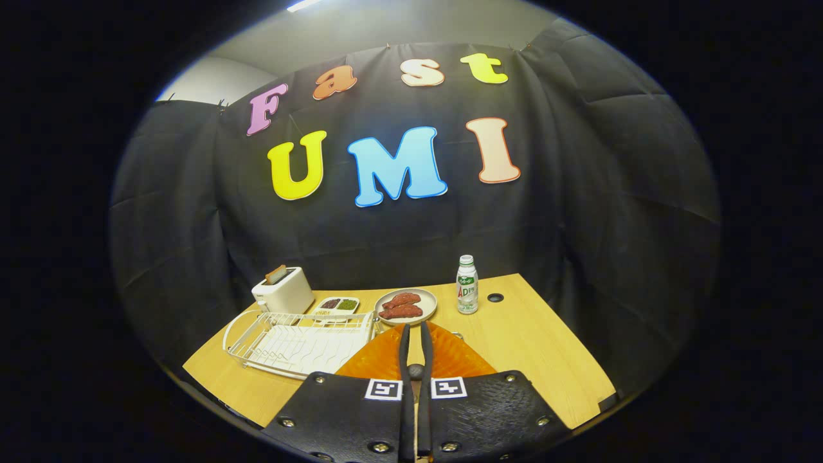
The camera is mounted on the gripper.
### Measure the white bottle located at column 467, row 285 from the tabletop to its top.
19.7 cm

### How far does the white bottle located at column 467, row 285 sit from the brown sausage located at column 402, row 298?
24.1 cm

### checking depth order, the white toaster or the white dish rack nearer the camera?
the white dish rack

